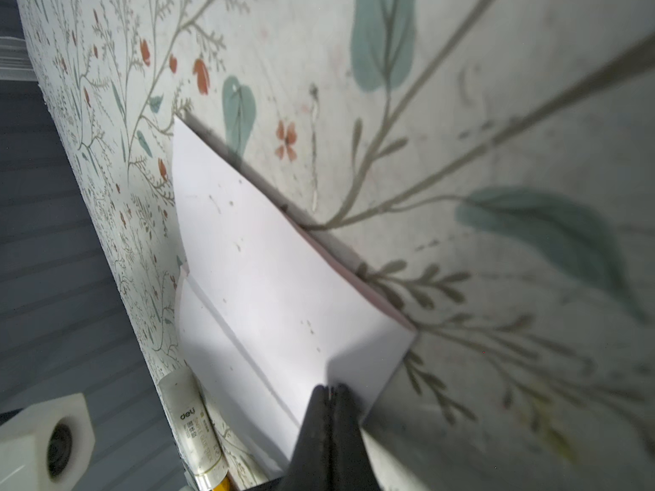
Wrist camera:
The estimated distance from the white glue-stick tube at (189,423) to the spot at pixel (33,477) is 15.3 centimetres.
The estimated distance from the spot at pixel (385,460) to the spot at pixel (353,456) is 3.2 centimetres.
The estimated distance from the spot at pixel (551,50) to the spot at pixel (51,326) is 71.5 centimetres.
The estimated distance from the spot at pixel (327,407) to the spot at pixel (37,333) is 65.4 centimetres.
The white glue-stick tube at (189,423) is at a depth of 24.8 centimetres.
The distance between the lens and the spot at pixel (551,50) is 3.6 centimetres.
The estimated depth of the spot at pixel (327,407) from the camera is 8.2 centimetres.
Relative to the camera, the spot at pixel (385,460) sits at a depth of 8.9 centimetres.
